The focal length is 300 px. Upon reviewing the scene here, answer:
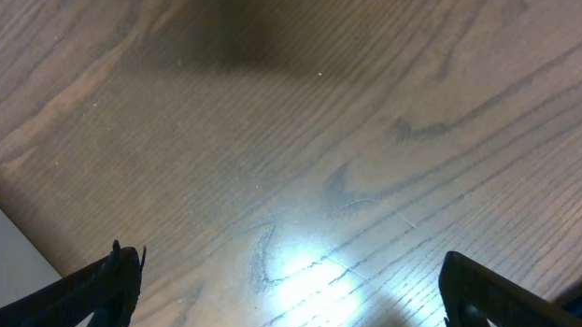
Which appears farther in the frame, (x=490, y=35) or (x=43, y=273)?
(x=43, y=273)

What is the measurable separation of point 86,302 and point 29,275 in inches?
9.59

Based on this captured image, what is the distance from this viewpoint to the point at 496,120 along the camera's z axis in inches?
9.35

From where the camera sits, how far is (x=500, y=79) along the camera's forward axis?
0.234 meters

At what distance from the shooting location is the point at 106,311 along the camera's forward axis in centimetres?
8.3

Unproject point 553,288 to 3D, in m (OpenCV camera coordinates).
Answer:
(0.217, 0.103, 0.250)

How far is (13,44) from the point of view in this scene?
24.7cm

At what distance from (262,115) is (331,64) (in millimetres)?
67

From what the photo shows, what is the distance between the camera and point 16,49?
0.811 ft

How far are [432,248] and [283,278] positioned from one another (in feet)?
0.417

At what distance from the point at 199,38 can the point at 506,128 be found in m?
0.253

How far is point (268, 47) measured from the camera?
238 millimetres

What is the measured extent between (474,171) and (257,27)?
0.679ft

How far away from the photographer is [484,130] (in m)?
0.239

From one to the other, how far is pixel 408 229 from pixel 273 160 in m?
0.125

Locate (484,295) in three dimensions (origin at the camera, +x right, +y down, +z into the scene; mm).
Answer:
(48, 33, 75)

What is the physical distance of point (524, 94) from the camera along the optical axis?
9.24 inches

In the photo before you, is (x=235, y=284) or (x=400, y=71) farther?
(x=235, y=284)

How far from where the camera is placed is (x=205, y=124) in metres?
0.247

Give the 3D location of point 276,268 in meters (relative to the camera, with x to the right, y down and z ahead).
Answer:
(-0.012, 0.089, 0.257)
